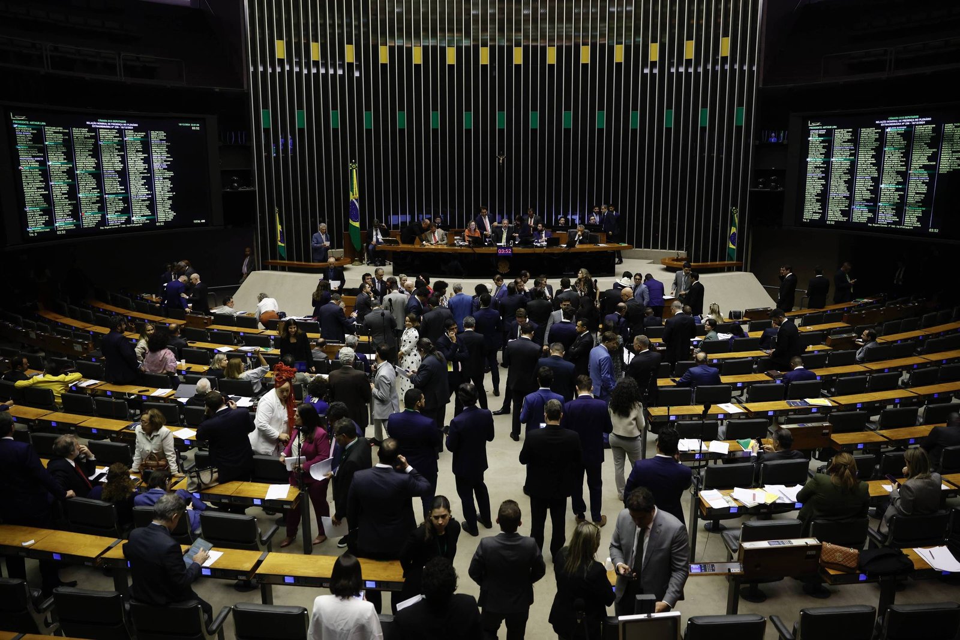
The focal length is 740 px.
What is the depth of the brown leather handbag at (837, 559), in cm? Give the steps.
Opposite edges: (820, 553), (858, 562)
Physical span ≈ 26.4 cm
Span in pixels = √((858 − 820)² + (562 − 553)²) = 39 px
Distance from the camera = focal length × physical span ÷ span in pixels = 740 × 26.4 ÷ 39 = 500.9 cm
